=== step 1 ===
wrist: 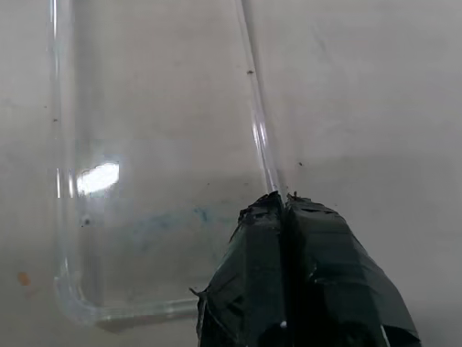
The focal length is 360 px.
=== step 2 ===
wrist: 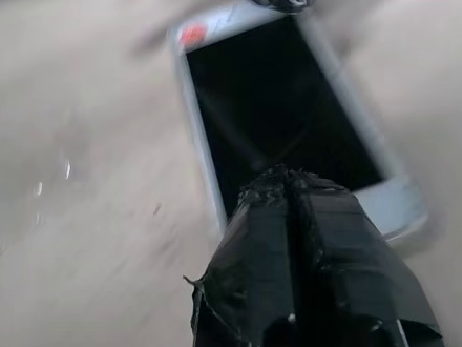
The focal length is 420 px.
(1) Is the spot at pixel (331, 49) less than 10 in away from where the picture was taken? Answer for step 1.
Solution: yes
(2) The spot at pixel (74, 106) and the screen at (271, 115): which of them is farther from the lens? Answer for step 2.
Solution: spot at pixel (74, 106)
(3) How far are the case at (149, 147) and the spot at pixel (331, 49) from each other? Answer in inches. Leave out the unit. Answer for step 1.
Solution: 3.0
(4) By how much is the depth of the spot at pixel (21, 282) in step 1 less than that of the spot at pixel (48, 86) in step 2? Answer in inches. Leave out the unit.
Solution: 3.4
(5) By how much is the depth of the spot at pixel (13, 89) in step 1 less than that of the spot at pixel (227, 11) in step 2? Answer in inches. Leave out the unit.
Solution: 2.3
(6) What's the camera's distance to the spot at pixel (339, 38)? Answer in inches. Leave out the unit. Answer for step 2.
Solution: 6.1
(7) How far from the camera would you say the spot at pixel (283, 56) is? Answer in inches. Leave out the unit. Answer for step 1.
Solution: 5.1
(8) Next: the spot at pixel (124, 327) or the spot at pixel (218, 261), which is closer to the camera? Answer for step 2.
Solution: spot at pixel (218, 261)
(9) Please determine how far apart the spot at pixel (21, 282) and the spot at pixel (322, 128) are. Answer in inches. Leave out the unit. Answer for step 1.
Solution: 4.0
